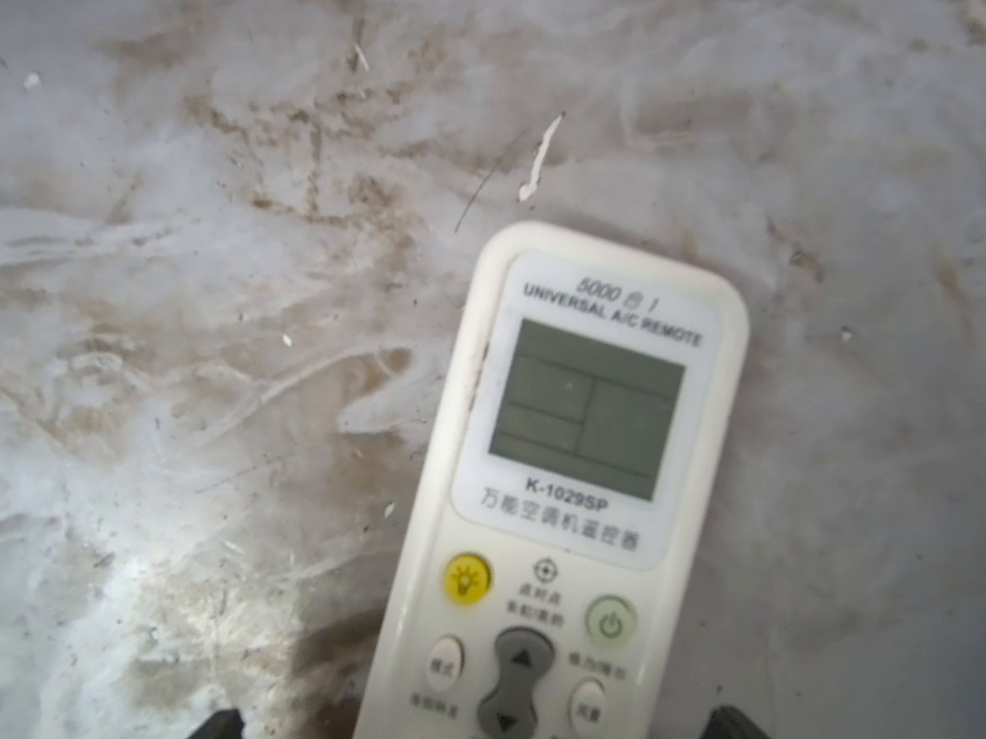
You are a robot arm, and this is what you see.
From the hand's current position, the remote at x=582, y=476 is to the right.
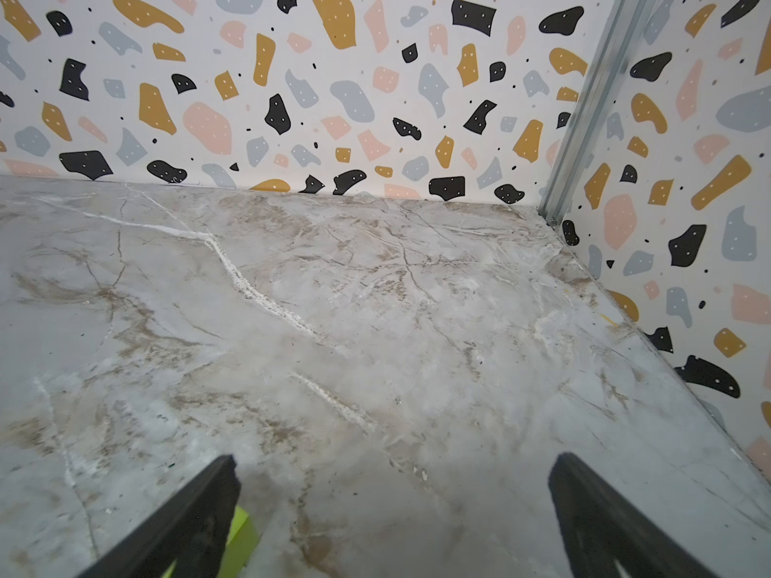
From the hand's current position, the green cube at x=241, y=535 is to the left.
